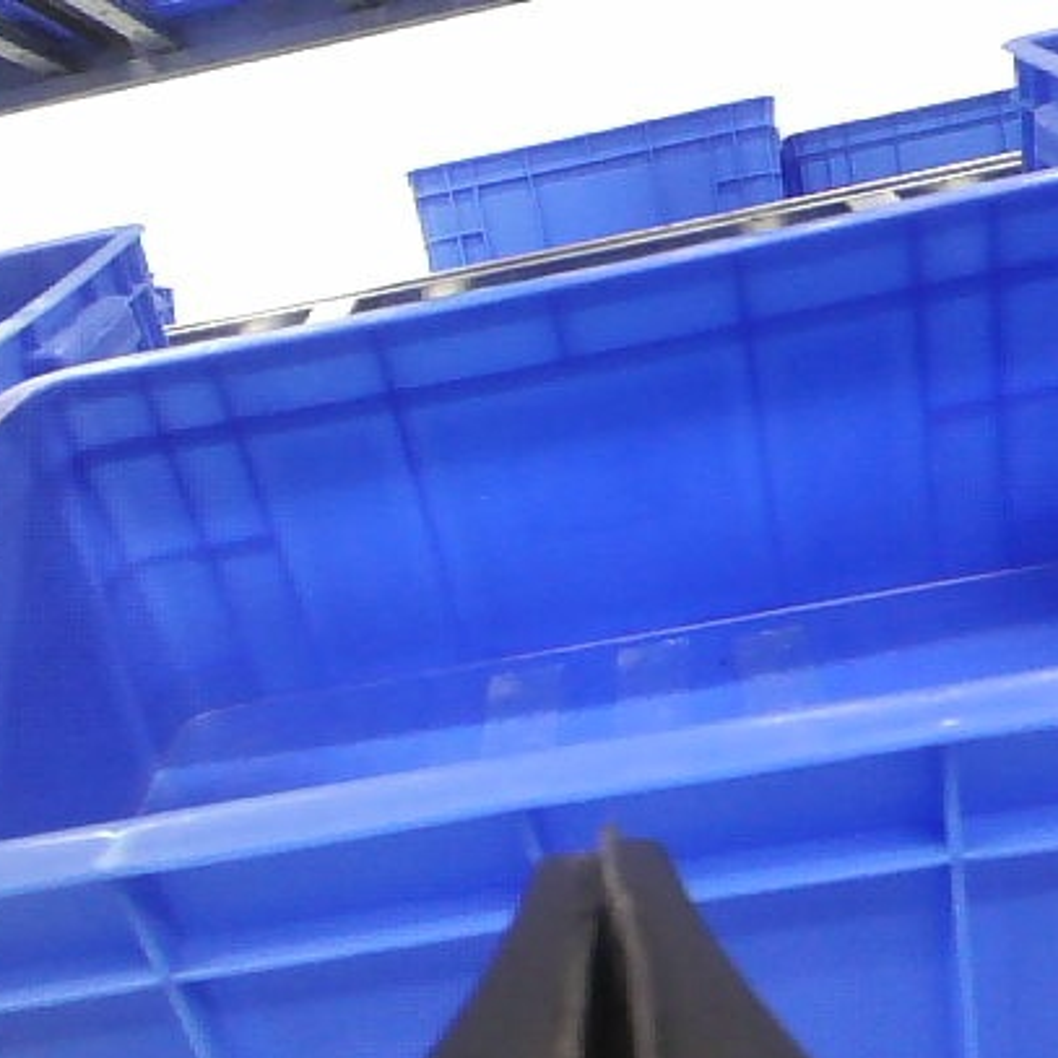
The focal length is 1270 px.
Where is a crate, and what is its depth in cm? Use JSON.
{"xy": [664, 170], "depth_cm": 133.5}
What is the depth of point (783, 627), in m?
0.51
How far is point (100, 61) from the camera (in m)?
1.78
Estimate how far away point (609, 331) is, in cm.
47.1
